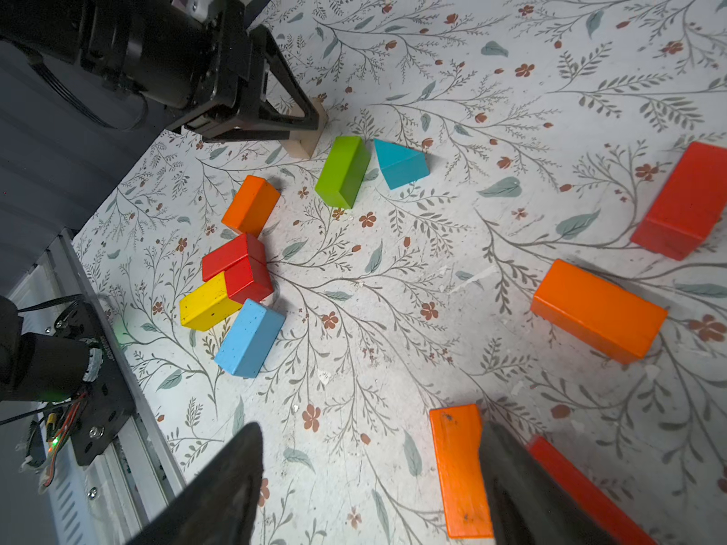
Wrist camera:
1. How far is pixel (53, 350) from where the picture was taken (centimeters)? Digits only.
33.0
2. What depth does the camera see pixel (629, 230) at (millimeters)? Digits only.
205
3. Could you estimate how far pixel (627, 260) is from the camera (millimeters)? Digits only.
199
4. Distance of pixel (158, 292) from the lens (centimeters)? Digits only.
37.9
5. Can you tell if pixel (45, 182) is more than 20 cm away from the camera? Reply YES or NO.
YES.
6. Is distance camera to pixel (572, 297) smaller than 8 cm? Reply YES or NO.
NO.
